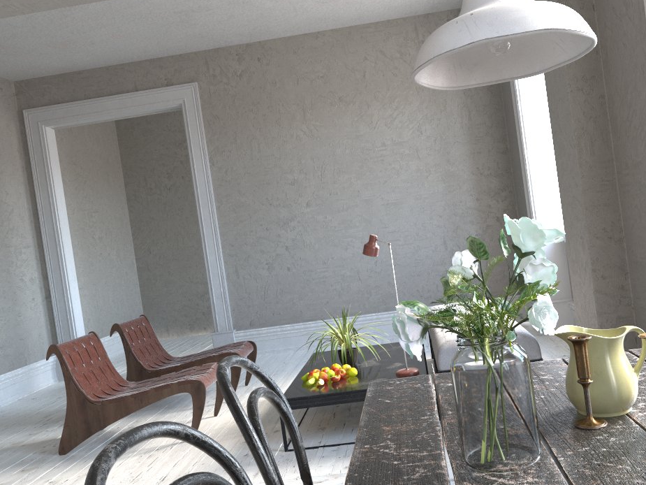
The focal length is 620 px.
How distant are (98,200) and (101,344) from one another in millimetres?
4384

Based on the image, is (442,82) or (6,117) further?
(6,117)

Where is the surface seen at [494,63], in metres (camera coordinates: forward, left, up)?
(1.44, -0.40, 0.42)

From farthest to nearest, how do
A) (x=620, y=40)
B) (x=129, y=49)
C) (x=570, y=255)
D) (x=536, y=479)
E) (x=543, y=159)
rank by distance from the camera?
(x=129, y=49) > (x=543, y=159) > (x=570, y=255) > (x=620, y=40) > (x=536, y=479)

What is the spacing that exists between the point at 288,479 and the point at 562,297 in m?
3.39

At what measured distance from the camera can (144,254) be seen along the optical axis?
929 centimetres

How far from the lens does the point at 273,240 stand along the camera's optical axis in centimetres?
664

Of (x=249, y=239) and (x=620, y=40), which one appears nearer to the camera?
(x=620, y=40)

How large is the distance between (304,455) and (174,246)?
804 centimetres

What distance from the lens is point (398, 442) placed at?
1201mm

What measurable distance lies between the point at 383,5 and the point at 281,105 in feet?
4.77

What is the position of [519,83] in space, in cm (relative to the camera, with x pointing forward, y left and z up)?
(542, -175, 141)

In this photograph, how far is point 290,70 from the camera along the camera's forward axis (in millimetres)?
6570

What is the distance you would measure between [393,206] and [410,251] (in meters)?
0.51

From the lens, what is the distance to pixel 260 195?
664cm

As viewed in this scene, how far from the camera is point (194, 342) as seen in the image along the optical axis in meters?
8.49

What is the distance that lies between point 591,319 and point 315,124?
3.90 m

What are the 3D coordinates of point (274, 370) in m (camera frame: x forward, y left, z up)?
(5.77, 0.45, -1.18)

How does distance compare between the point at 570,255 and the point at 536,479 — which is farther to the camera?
the point at 570,255

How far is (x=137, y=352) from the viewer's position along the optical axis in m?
4.93

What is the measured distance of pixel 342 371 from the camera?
372cm

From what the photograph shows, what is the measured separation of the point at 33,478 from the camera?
12.1 ft

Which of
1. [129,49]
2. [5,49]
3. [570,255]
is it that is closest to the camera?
[570,255]
